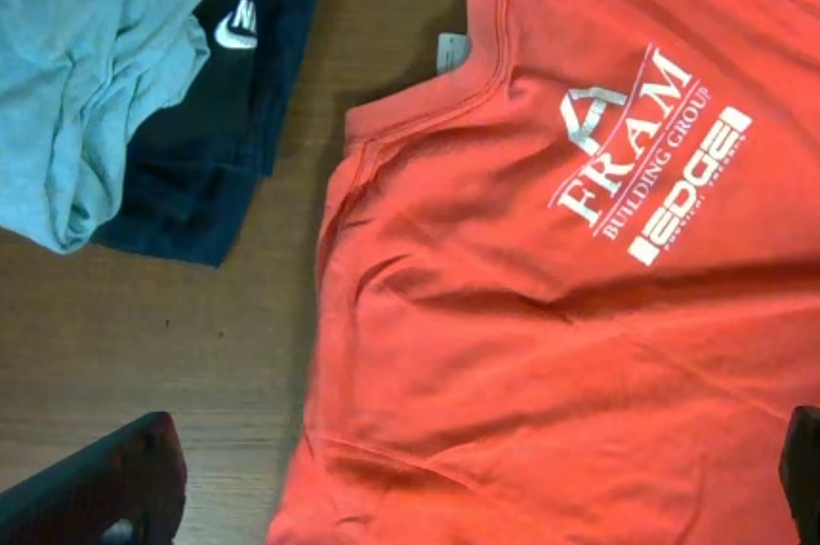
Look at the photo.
Sharing only one half of the picture, left or right, which half would mostly show the logo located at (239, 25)? Left.
Would the logo survive a crop that discards the left half of the image? No.
Taking x to grow rightward, would the offset dx = x_centre - x_object for the dark garment located at (205, 143) be positive or negative? Positive.
To get rid of the part of the dark garment located at (205, 143) with a single half-width crop, which side should I cut away, right or left? Left.
